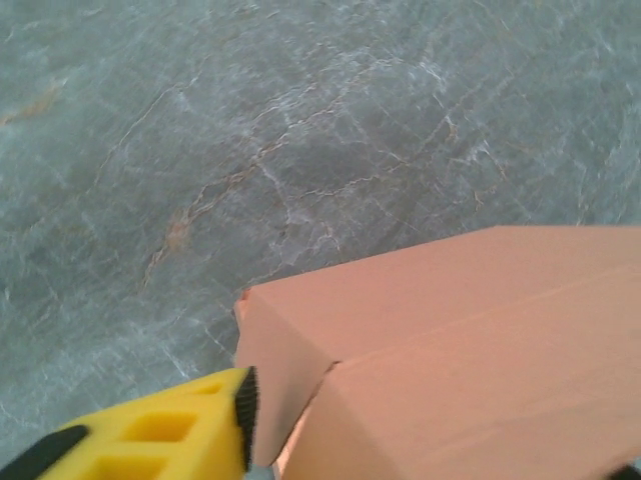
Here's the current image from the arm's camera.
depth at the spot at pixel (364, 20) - 278 millimetres.
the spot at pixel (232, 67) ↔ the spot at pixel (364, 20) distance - 105 millimetres.
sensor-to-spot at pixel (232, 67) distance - 242 millimetres.
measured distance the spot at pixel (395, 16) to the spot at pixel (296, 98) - 109 millimetres.
